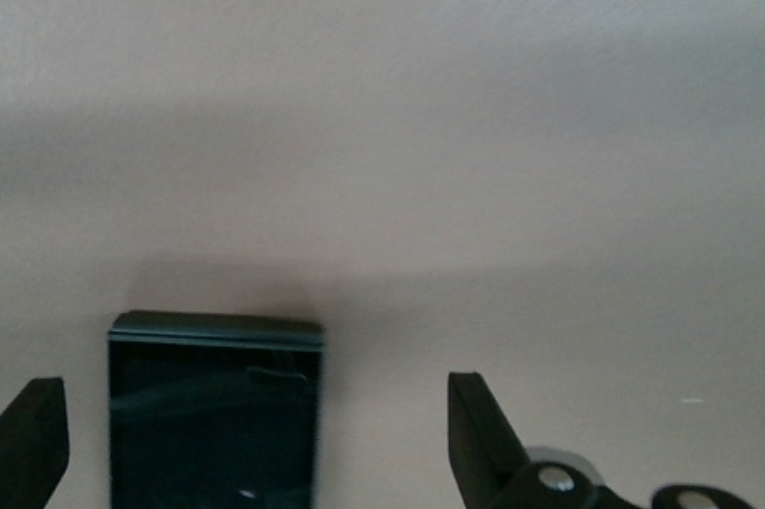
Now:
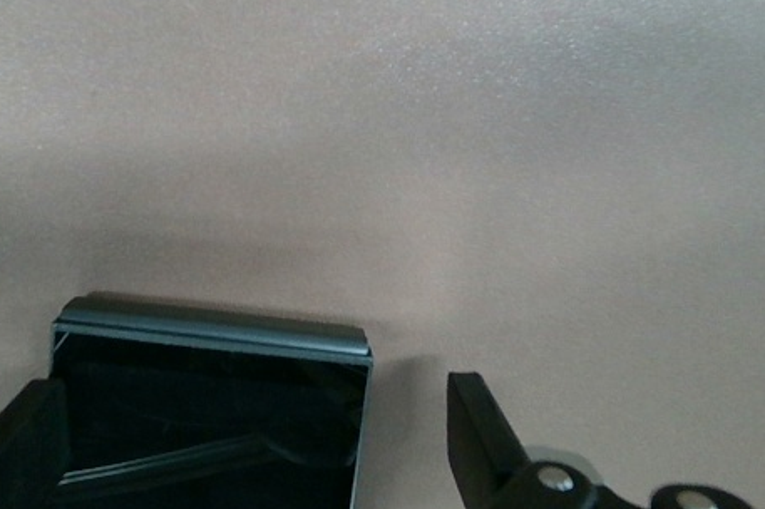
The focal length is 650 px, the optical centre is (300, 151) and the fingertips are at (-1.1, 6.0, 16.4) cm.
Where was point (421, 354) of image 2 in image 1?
[411, 337]
